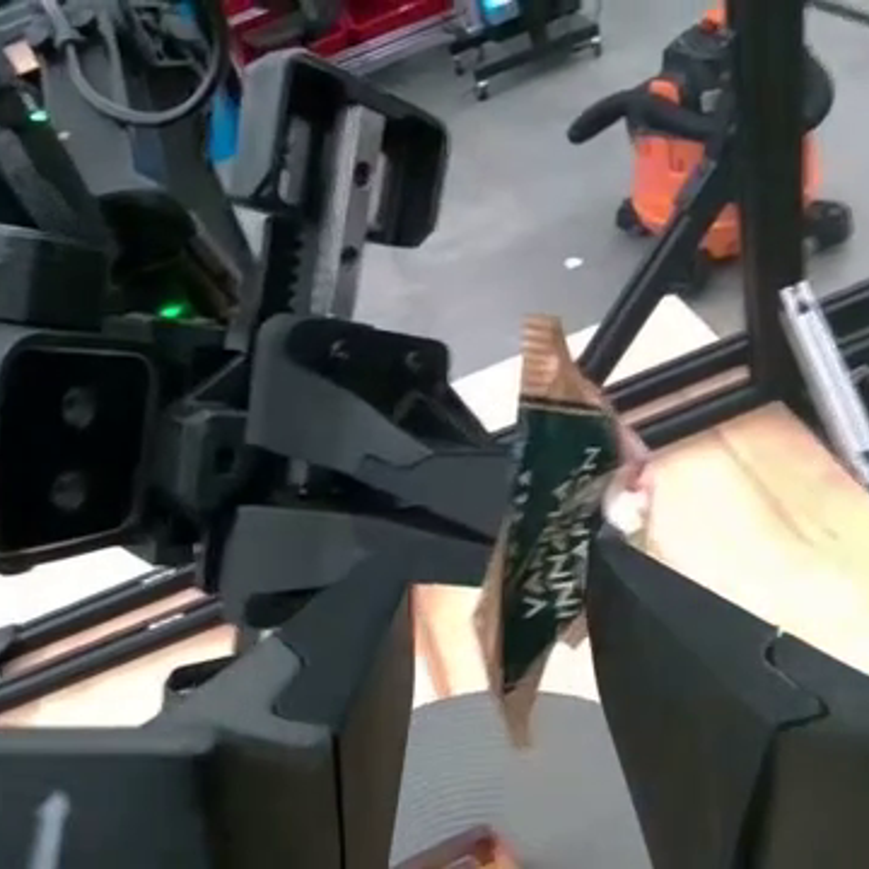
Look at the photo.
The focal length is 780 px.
What's the approach distance from the fingertips to the brown sachet at column 568, row 450? Measure in centimetres.
1.1 cm
what correction lines the end effector up with the brown sachet at column 568, row 450? horizontal and vertical
Measure in centimetres.
1.0 cm to the right, 1.5 cm up
